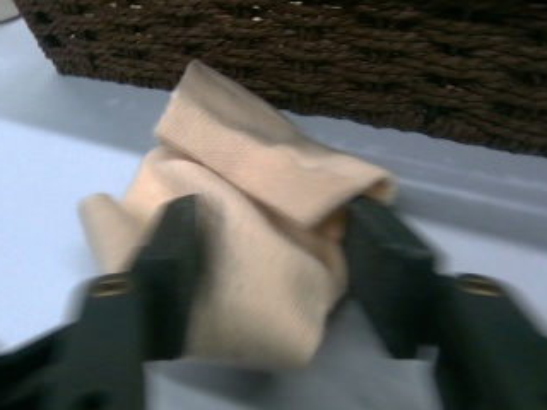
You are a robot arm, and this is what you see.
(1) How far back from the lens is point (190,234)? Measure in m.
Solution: 0.076 meters
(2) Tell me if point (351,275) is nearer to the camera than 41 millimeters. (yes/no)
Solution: No
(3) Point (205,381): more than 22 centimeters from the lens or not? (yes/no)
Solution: No
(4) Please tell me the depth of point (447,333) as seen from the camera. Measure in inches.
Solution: 2.5 inches
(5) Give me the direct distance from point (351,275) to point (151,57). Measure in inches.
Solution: 5.1 inches
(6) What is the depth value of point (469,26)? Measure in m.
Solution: 0.113 meters
